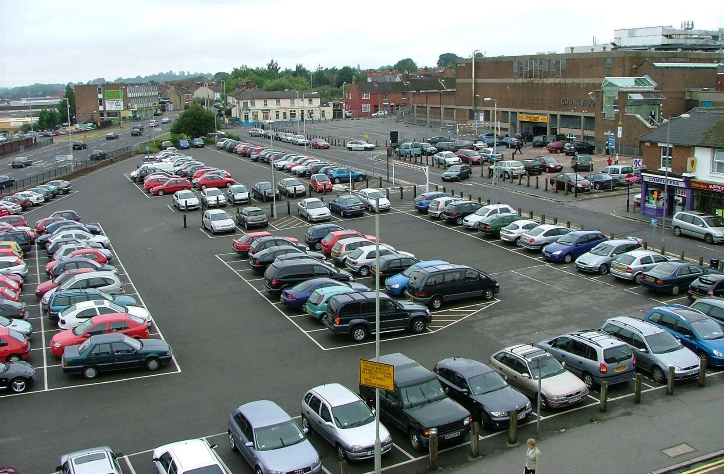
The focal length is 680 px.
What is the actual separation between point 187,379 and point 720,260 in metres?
24.3

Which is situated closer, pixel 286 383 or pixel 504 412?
pixel 504 412

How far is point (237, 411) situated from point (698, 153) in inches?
1263

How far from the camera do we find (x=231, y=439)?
15914mm

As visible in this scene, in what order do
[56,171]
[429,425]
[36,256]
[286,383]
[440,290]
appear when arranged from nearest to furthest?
[429,425] → [286,383] → [440,290] → [36,256] → [56,171]

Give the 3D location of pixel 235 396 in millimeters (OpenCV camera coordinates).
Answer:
(-3493, 4421, 18922)

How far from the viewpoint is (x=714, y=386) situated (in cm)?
1909

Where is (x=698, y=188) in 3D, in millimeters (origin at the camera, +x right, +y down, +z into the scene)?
(18589, -2702, 37812)

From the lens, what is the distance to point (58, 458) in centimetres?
1571

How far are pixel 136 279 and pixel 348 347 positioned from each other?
1319cm

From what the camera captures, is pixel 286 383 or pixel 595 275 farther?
pixel 595 275

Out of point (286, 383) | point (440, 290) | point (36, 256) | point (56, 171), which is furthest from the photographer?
point (56, 171)

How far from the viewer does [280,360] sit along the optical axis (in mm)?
21562

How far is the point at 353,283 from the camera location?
27141 millimetres

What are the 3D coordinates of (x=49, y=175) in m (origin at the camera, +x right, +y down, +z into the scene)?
(-30.69, -6.06, 67.25)

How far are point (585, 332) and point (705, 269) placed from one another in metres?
11.0

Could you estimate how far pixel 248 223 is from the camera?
4050 centimetres

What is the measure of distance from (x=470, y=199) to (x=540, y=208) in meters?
4.50

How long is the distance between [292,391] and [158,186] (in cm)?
3944

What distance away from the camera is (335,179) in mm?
54594

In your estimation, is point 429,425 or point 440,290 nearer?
point 429,425

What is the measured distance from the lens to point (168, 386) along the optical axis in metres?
19.9

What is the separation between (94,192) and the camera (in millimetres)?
57625
